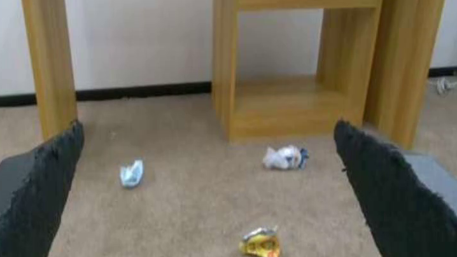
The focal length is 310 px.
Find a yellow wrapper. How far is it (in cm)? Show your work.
Pixel: (260, 243)
Edge pixels: (245, 235), (279, 247)
Size in the image = sqrt((279 - 245)**2 + (247 - 235)**2) = 36 px
True size ~ 8.6 cm
Distance from the camera = focal length * true size / size in the image = 310 * 8.6 / 36 = 74.1 cm
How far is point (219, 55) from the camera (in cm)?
135.1
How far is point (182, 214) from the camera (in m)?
0.889
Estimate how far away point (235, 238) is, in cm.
81.1
